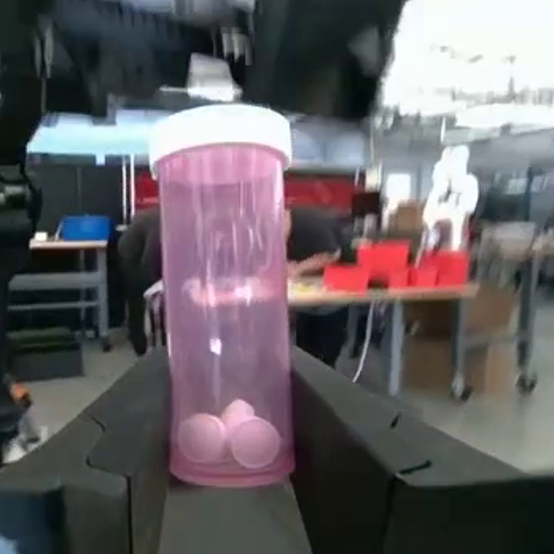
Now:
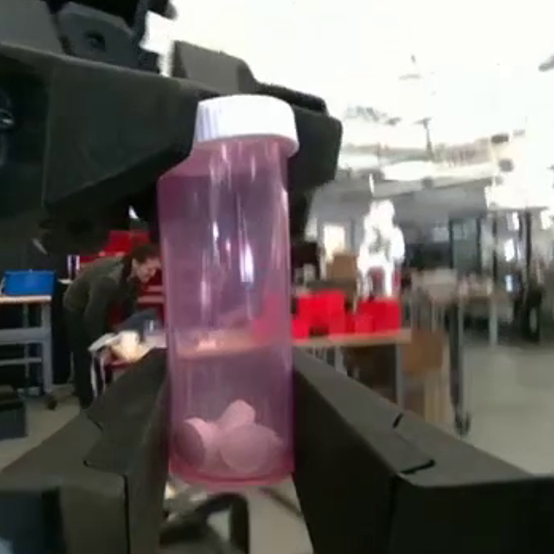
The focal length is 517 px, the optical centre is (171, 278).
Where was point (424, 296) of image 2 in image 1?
[495, 251]
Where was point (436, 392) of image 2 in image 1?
[501, 351]
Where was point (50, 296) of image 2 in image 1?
[105, 242]
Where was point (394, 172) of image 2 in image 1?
[467, 118]
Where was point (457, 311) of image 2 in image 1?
[531, 267]
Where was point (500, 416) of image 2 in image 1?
out of view
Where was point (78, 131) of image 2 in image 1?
moved
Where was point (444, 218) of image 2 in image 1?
[523, 168]
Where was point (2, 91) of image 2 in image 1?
moved
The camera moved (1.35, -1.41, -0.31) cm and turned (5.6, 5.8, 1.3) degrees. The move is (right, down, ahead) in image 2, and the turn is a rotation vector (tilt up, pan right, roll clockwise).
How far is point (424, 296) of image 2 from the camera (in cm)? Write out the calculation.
Match in image 1: (495, 251)
Lens distortion: small
Corrected for the turn = (495, 251) rotated by (-5.6, -5.8, -1.3) degrees = (426, 295)
Disparity in x = 426 - 424 = 2 px, too small to triangulate
Depth by eye ≈ 337.3 cm
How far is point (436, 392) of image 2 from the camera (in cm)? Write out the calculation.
Match in image 1: (501, 351)
Lens distortion: small
Corrected for the turn = (501, 351) rotated by (-5.6, -5.8, -1.3) degrees = (439, 391)
Disparity in x = 439 - 436 = 3 px, too small to triangulate
Depth by eye ≈ 342.4 cm
